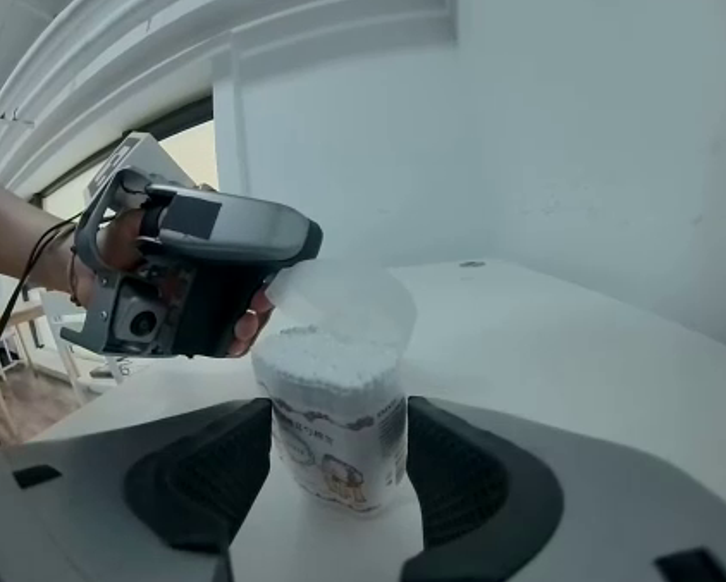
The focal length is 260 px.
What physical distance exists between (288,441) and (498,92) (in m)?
0.904

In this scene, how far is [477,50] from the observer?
61.2 centimetres

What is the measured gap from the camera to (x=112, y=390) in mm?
238

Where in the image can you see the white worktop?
[620,336]

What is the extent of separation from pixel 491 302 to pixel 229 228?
38.5cm

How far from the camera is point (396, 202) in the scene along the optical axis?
92.9cm

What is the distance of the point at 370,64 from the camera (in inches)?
31.74

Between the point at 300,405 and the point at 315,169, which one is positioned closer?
the point at 300,405

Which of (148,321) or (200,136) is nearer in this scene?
(148,321)

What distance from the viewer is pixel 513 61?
1.519 feet

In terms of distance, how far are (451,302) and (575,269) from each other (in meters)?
0.295

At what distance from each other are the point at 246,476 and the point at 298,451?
0.023m

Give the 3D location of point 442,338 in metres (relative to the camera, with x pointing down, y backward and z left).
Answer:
(0.056, -0.300, -0.094)

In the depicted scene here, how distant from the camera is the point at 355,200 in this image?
942 mm

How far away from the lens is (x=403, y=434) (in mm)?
95

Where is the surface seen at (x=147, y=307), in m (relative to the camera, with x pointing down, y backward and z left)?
(0.012, -0.122, 0.124)

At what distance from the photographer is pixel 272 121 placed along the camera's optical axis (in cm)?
89.2
